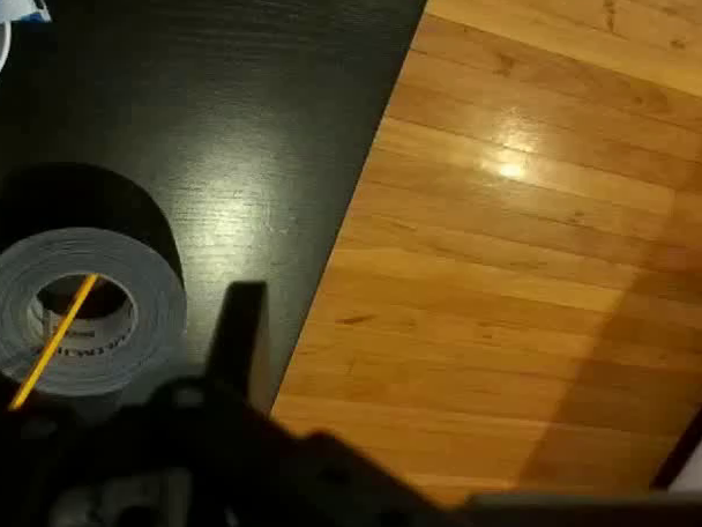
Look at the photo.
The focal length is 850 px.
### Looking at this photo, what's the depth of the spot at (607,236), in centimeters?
176.5 centimeters

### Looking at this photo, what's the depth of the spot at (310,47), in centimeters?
60.7 centimeters

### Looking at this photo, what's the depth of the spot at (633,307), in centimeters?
189.5 centimeters

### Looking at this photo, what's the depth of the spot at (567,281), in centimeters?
180.7 centimeters

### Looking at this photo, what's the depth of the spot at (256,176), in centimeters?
65.5 centimeters

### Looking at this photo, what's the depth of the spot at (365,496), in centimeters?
9.0 centimeters

